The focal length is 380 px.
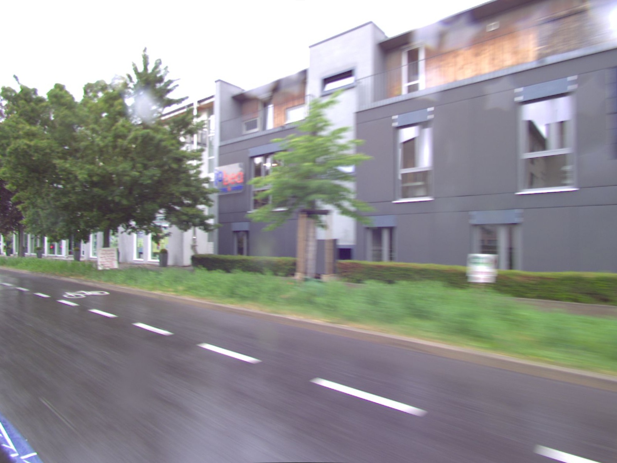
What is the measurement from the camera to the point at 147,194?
13539 mm

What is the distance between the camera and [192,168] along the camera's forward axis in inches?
524

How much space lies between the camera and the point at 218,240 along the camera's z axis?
65.1 ft

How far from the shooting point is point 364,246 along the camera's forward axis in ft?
47.0

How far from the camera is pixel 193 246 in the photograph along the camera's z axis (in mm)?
22001

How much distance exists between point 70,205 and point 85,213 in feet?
2.27

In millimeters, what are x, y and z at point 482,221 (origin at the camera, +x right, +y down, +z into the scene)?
(5320, -293, 11846)

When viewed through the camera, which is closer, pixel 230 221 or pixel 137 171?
pixel 137 171

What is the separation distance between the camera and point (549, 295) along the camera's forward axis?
31.8 feet

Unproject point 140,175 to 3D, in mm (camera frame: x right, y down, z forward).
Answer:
(-5358, -1736, 12210)

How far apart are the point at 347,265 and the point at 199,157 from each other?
20.6ft

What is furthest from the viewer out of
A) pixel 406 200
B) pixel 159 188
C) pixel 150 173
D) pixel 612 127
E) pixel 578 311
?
pixel 159 188

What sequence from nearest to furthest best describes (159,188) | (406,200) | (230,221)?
(406,200) < (159,188) < (230,221)

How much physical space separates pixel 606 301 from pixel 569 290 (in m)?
0.76

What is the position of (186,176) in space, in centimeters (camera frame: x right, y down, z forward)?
(-426, -185, 1331)

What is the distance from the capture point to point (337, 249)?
14.7m

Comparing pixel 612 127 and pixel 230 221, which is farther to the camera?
pixel 230 221

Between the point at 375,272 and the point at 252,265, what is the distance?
5819 mm

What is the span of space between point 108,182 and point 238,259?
21.3 feet

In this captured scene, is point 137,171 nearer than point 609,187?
No

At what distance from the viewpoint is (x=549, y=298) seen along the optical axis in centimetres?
970

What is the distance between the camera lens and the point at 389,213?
13.8 meters

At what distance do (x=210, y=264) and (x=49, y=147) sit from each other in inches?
322
